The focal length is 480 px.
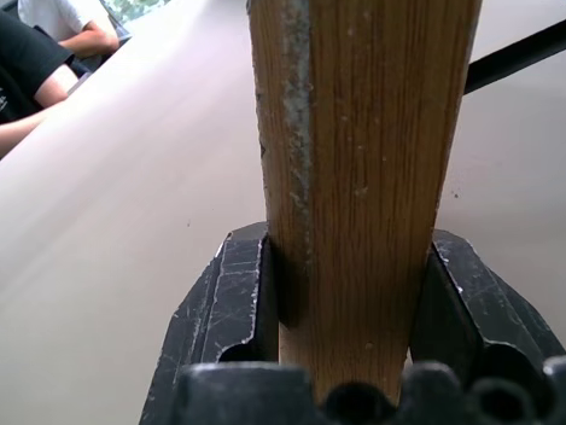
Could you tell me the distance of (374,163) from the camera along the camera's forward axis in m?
0.069

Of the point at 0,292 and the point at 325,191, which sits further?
the point at 0,292

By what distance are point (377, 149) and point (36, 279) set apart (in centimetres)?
33.8

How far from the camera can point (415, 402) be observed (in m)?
0.057

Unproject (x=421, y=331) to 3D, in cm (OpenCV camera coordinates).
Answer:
(2.5, 2.1, 8.3)

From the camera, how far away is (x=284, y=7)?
6.2 cm

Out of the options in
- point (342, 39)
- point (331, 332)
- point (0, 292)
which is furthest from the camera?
point (0, 292)

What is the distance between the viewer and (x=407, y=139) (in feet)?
0.221

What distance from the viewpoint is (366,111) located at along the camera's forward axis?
2.55 inches

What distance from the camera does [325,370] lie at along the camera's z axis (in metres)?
0.094

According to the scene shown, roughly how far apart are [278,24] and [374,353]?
0.203 feet

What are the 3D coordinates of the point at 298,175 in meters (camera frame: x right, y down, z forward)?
(0.002, -0.005, 0.070)

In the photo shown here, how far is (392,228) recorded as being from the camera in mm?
76

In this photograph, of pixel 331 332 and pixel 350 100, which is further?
pixel 331 332

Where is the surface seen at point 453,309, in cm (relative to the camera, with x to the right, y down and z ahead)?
(2.5, 1.4, 6.9)

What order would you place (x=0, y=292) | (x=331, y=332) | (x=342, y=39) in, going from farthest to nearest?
(x=0, y=292) > (x=331, y=332) > (x=342, y=39)

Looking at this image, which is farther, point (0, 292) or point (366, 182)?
point (0, 292)

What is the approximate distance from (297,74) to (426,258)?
3.9 cm

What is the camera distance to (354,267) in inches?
3.11

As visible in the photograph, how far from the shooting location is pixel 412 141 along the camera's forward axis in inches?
2.67

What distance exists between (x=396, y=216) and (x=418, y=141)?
1.3cm
